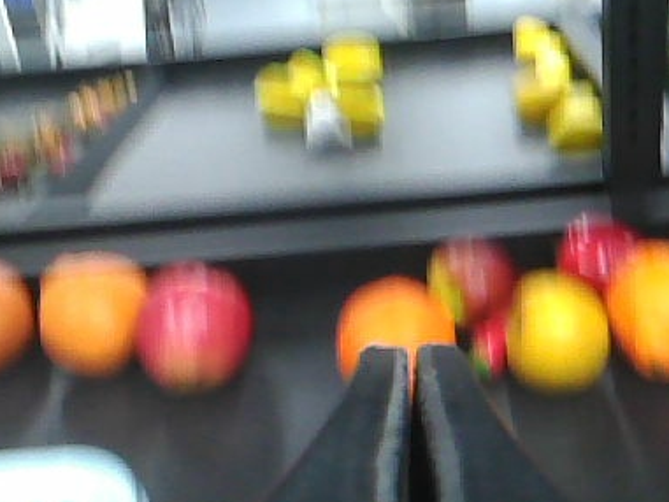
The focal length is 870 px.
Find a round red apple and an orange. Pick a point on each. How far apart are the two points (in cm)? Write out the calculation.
Round red apple: at (195, 320), depth ≈ 70.8 cm
Orange: at (93, 290), depth ≈ 75.2 cm
Gap in the image plane ≈ 10.0 cm
Depth gap = 75.2 - 70.8 = 4.4 cm
Straight-line distance = √(gap in the image plane² + depth gap²) = √(10.0² + 4.4²) = 10.9 cm
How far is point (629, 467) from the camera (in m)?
0.611
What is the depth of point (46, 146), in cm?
129.4
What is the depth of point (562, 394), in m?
0.690
